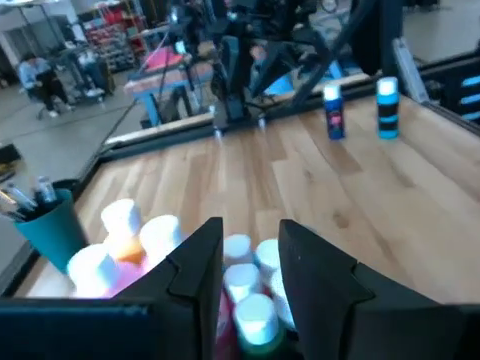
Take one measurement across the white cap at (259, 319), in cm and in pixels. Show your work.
Actual size ~ 2.7 cm
Endpoints: (237, 326), (275, 314)
Size in pixels = sqrt((275 - 237)**2 + (326 - 314)**2) = 40 px
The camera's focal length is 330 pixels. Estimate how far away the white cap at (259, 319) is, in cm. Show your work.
Depth = focal length * actual size / size in pixels = 330 * 2.7 / 40 = 22.3 cm
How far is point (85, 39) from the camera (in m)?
4.565
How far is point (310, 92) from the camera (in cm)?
75.2
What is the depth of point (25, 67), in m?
4.491
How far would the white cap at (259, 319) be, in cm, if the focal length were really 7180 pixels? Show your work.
Depth = focal length * actual size / size in pixels = 7180 * 2.7 / 40 = 484.6 cm
